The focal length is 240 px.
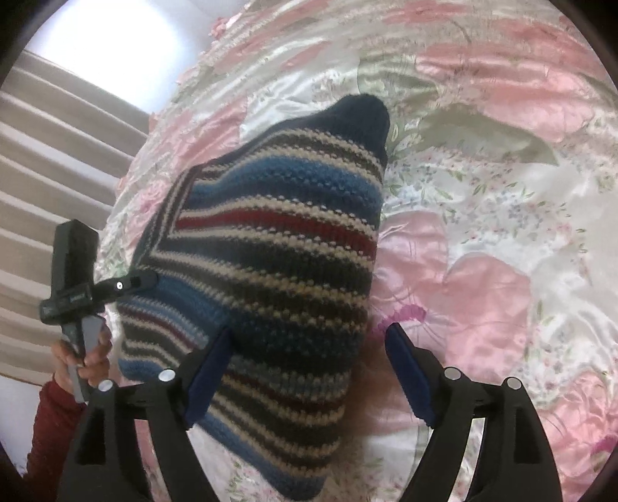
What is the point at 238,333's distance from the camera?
121 millimetres

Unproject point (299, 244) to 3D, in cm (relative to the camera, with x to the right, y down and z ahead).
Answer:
(-0.4, -0.9, 11.8)

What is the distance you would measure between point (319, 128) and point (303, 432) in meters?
0.176

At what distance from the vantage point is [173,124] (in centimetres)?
47.1

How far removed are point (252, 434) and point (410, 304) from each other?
0.446 ft

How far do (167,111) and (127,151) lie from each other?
54.9 cm

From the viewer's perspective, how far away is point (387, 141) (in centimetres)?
18.8

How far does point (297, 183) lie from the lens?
123 mm

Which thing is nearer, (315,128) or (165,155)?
(315,128)

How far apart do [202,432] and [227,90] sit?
1.814 ft

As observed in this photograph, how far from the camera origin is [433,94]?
165 mm

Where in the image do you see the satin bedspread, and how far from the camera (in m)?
(502,192), 0.127 m

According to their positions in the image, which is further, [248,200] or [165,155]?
[165,155]

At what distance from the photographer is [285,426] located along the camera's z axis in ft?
0.359

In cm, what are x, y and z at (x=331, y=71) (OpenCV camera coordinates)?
(2.7, -22.1, 20.8)

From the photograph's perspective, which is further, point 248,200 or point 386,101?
point 386,101

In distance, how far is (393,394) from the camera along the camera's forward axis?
135mm

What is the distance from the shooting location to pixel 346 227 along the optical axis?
12.2 centimetres
